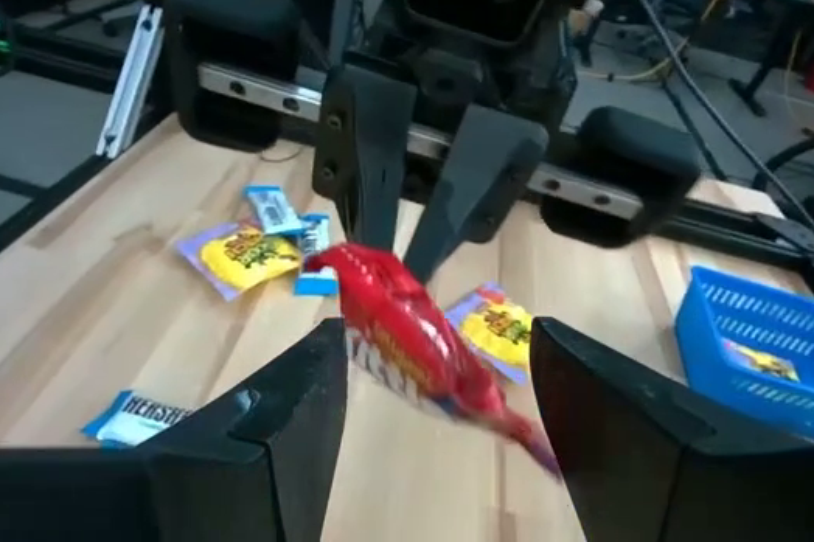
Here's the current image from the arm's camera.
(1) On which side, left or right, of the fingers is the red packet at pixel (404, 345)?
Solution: left
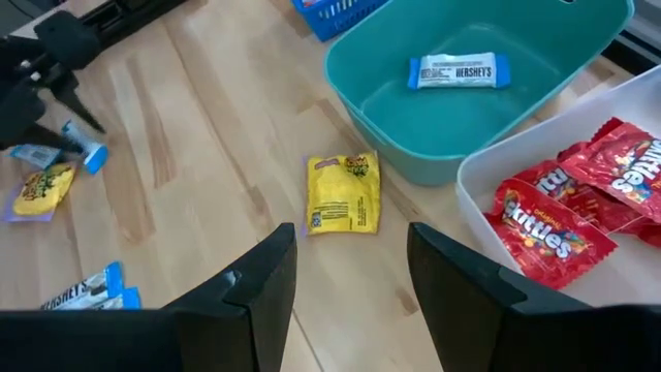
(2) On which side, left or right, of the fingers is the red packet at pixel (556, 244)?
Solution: right
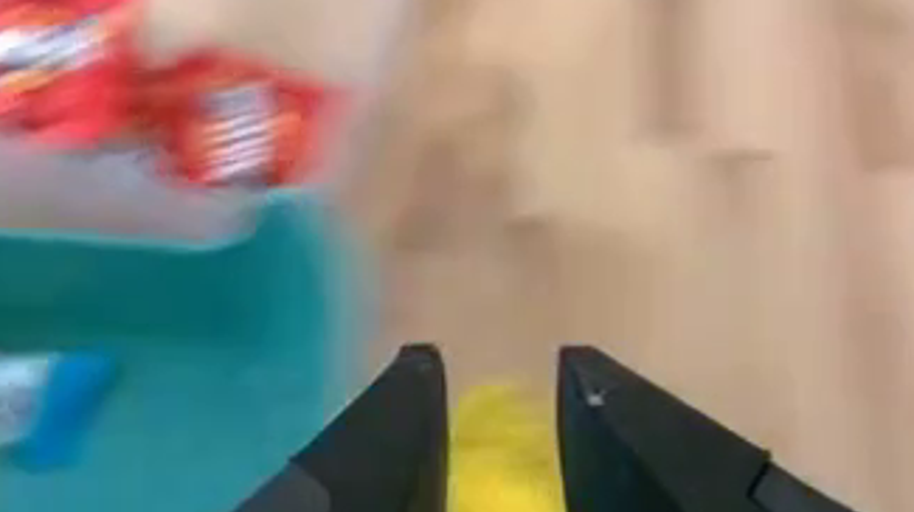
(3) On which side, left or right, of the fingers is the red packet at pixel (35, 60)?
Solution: left
